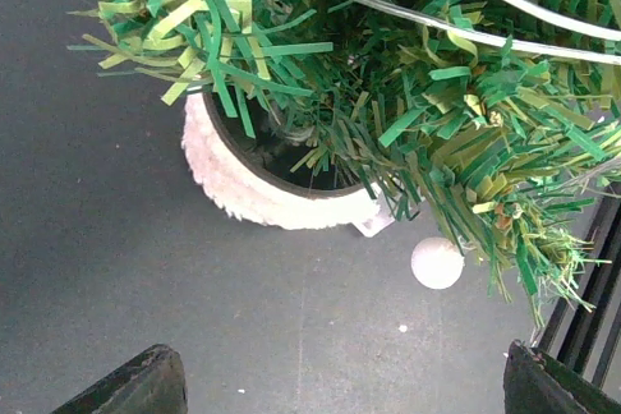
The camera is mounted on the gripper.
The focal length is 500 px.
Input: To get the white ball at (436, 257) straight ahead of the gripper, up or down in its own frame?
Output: down
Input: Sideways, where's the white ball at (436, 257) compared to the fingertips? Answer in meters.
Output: right: 0.05
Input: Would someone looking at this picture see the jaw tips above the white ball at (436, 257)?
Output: no
